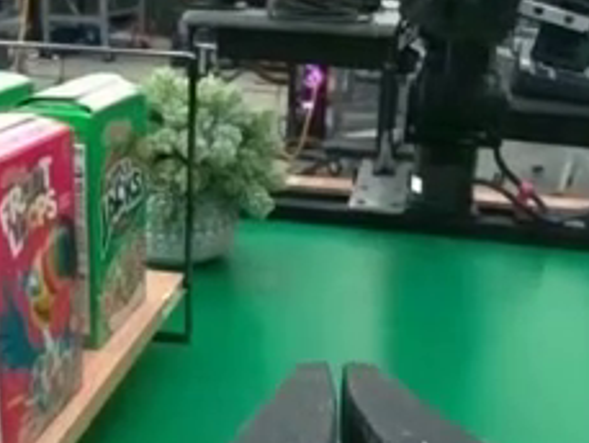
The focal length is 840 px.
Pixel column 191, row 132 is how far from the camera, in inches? 19.0 inches
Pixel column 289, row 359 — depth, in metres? 0.507 metres
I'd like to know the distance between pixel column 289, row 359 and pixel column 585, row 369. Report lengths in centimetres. 18.2 centimetres
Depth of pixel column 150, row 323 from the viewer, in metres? 0.443 metres
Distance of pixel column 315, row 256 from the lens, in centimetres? 67.8 centimetres
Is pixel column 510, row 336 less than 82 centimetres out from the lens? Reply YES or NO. YES
